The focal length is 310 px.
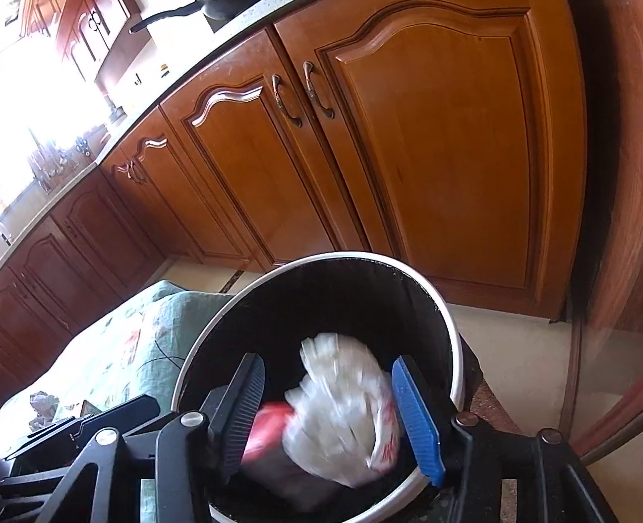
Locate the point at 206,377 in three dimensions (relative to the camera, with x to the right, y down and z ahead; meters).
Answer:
(-0.091, 0.091, 0.218)

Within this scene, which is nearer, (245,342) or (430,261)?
(245,342)

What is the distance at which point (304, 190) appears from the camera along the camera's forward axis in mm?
670

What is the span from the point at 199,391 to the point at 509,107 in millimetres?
493

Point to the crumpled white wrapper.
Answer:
(343, 413)

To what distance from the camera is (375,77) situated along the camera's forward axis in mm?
405

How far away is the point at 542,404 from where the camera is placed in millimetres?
455

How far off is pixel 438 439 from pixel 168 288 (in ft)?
1.882

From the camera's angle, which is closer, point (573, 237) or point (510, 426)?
point (510, 426)

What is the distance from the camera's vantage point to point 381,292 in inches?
8.86

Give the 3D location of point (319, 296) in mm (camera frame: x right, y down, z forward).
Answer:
(-2, 29, 256)

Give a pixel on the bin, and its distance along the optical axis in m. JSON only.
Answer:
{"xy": [199, 353], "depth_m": 0.222}

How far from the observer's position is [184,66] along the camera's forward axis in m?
0.529

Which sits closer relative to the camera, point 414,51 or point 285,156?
point 414,51

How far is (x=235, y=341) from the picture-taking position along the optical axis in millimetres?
244

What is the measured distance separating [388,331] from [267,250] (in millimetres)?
752

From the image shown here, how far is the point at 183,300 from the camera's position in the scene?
350 millimetres

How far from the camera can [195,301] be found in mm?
358

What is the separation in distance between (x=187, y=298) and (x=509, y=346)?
651 mm
